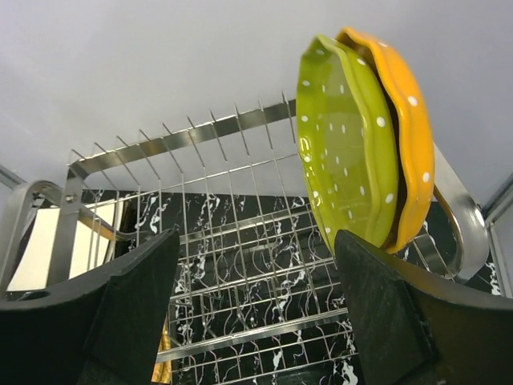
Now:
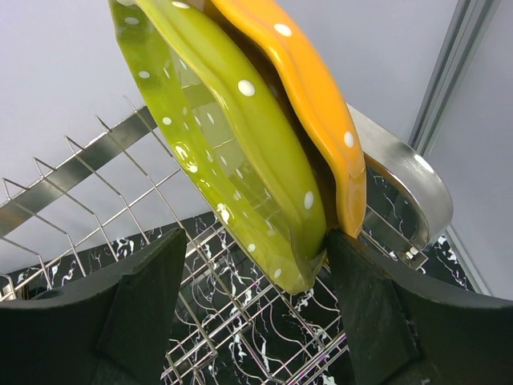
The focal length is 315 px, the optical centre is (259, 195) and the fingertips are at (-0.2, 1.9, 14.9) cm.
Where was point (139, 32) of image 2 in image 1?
[319, 58]
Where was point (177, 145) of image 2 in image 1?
[304, 138]
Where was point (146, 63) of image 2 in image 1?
[311, 76]
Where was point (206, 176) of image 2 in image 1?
[314, 167]
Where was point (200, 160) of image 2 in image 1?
[315, 155]
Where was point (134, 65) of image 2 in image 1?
[302, 74]
